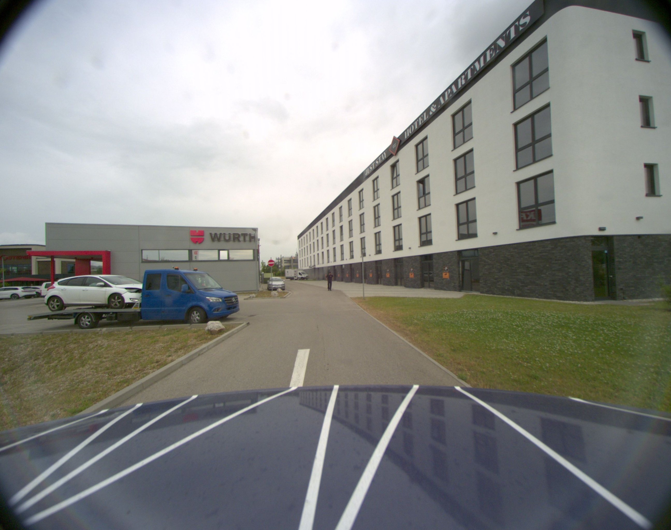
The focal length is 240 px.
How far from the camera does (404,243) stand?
22.4 meters

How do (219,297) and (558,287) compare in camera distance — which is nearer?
(219,297)

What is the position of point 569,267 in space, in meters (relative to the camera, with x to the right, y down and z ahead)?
(10.36, 0.00, 10.47)

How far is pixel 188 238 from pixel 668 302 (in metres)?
29.1

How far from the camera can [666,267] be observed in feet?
35.4

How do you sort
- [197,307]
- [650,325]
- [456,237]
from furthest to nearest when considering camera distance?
[456,237], [197,307], [650,325]

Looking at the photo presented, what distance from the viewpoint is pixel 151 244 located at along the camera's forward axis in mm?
21551

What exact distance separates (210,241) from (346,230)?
20.0m

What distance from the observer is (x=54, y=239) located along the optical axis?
1950 centimetres

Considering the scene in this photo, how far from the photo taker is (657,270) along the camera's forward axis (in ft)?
35.2

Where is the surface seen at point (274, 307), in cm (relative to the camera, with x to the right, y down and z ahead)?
(-369, 234, 1402)

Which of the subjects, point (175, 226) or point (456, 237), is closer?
point (456, 237)

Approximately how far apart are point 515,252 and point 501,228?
166 cm

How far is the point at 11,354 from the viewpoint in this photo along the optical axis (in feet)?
23.9

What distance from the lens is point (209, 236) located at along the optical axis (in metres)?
23.1

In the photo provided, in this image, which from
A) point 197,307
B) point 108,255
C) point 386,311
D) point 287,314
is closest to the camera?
point 197,307

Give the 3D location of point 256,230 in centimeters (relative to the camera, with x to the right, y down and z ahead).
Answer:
(-696, -317, 2038)

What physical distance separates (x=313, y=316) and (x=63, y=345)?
8464 millimetres

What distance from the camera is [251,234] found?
24250mm

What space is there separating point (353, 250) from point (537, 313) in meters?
26.4

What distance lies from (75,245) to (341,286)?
2449cm

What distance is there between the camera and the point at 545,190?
1165 centimetres

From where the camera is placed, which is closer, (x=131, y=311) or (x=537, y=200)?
(x=131, y=311)
